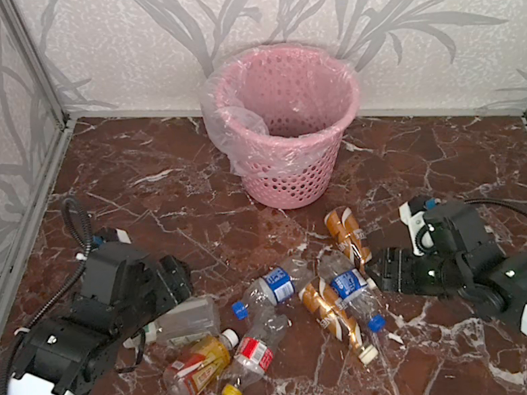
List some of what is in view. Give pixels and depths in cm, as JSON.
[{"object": "brown coffee bottle", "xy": [316, 295], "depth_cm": 87.3}, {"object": "clear bottle blue cap", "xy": [276, 286], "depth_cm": 89.1}]
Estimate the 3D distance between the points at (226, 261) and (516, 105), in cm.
84.9
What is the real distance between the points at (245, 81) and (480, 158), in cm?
58.5
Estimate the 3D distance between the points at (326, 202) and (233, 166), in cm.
24.1
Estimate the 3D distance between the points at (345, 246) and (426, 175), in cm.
30.2
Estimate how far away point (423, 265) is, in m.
0.706
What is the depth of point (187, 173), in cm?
113.0
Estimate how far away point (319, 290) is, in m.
0.877
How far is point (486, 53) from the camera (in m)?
1.164
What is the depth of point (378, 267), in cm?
77.2
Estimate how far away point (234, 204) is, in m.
1.075
